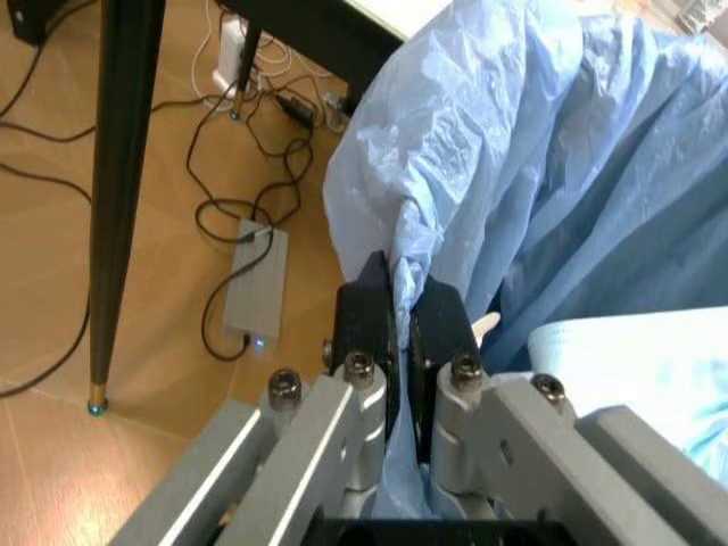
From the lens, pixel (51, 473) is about 0.653 meters away.
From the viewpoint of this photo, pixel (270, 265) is 0.970 meters away.
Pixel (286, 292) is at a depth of 1.006 meters.
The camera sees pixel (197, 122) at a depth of 1.125 meters.
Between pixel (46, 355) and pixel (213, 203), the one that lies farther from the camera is pixel (213, 203).
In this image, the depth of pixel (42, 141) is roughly 0.897 meters.
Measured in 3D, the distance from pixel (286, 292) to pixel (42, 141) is 0.655 meters.
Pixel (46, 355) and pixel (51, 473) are 0.178 meters apart.
